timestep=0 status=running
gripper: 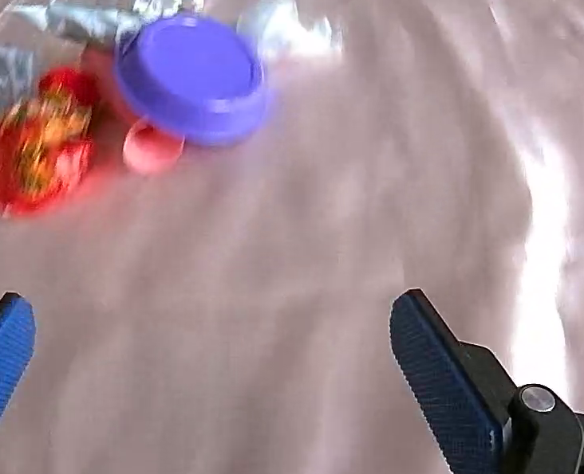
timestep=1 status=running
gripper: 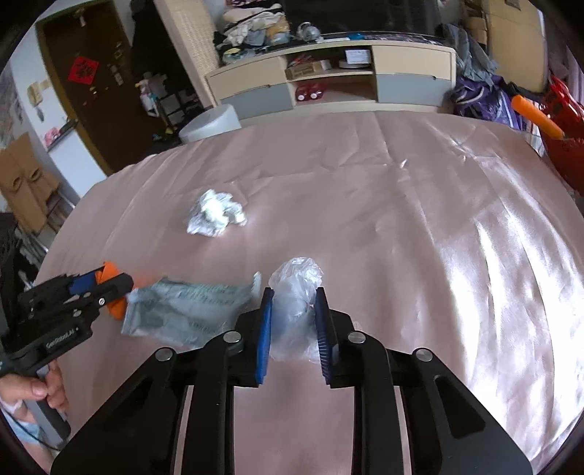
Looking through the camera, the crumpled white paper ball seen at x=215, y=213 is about 16 centimetres away.
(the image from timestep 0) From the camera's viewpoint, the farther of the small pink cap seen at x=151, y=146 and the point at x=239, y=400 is the small pink cap seen at x=151, y=146.
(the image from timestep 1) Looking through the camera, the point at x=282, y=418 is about 9 centimetres away.
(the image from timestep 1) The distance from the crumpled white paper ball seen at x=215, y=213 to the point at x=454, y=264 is 17 centimetres.
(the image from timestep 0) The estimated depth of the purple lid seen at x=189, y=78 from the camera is 20 centimetres.
